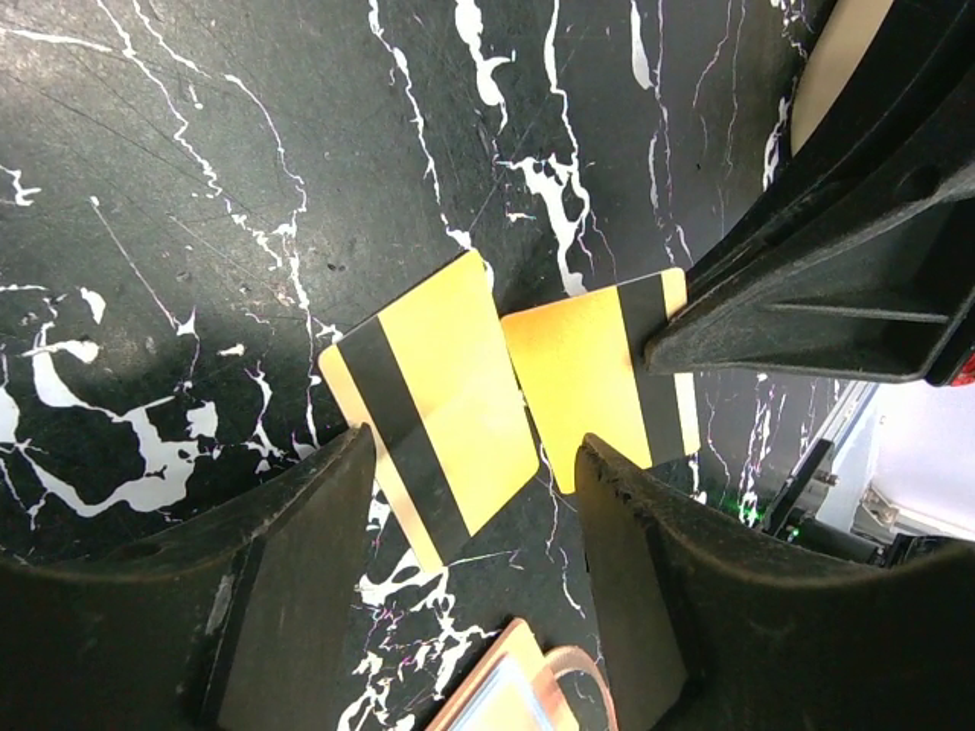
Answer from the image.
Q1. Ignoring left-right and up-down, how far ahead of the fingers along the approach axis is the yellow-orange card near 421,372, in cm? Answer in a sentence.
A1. In the gripper's forward direction, the gap from the tips to the yellow-orange card near 421,372 measures 2.0 centimeters.

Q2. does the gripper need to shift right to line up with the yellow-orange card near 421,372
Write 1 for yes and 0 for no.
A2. 0

